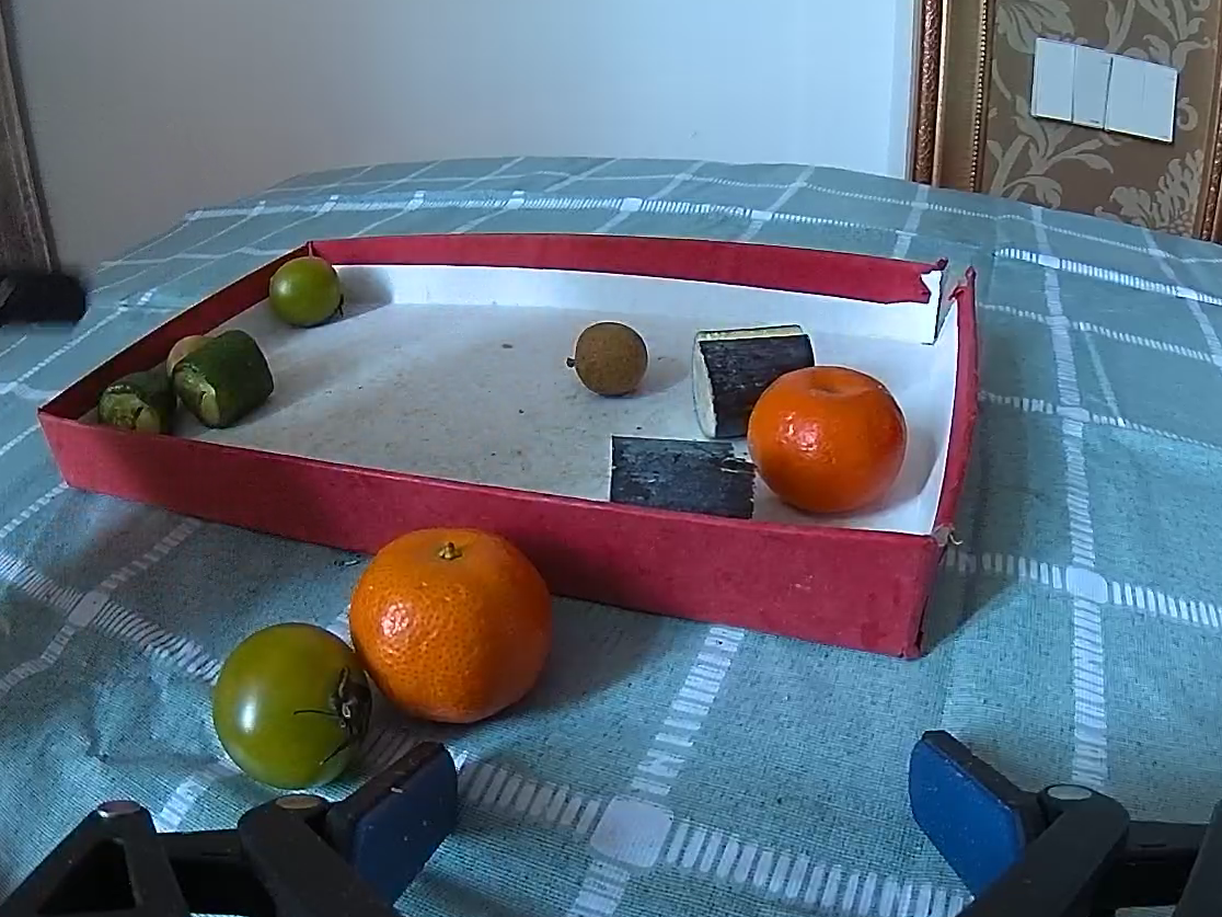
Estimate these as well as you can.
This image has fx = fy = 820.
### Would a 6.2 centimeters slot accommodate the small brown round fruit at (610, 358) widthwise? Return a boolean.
True

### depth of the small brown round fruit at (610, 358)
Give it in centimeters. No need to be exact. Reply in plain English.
The small brown round fruit at (610, 358) has a depth from the camera of 27 centimeters.

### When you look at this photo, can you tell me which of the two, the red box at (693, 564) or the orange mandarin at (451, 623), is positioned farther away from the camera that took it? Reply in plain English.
Between the red box at (693, 564) and the orange mandarin at (451, 623), the greater distance from the camera belongs to the red box.

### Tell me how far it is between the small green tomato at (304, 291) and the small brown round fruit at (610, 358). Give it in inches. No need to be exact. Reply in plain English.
The straight-line distance between the small green tomato at (304, 291) and the small brown round fruit at (610, 358) is 7 inches.

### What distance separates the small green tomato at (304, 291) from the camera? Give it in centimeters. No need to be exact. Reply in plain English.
From the lens, the small green tomato at (304, 291) is about 34 centimeters away.

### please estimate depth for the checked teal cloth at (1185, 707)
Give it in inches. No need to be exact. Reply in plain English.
In camera coordinates, the checked teal cloth at (1185, 707) has a depth of 7 inches.

